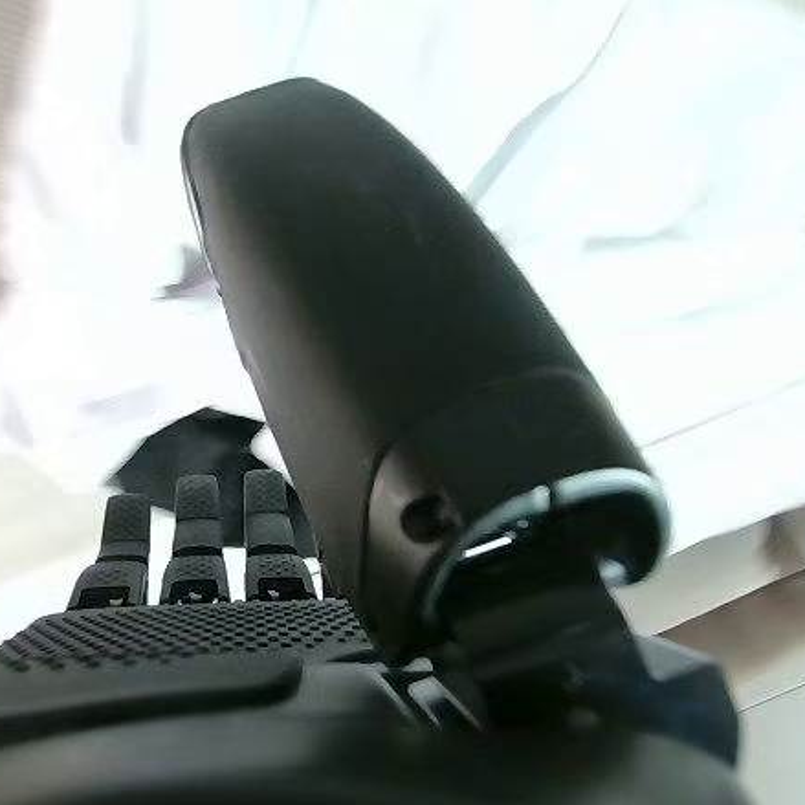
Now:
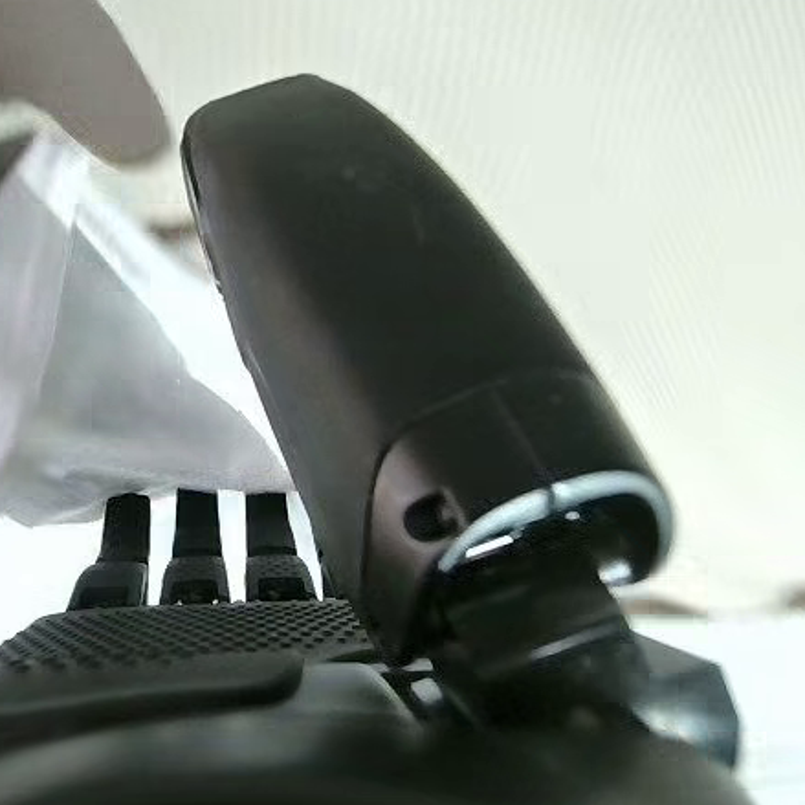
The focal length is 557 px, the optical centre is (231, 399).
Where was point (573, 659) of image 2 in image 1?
on the gripper
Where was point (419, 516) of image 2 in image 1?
on the gripper
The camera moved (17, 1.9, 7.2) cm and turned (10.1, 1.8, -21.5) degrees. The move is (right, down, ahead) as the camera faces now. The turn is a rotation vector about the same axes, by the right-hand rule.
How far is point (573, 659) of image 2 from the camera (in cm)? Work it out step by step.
Match in image 1: it moves with the camera, so can't triangulate
Depth ≈ 4.5 cm
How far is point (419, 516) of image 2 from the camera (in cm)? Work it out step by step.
Match in image 1: it moves with the camera, so can't triangulate
Depth ≈ 4.9 cm
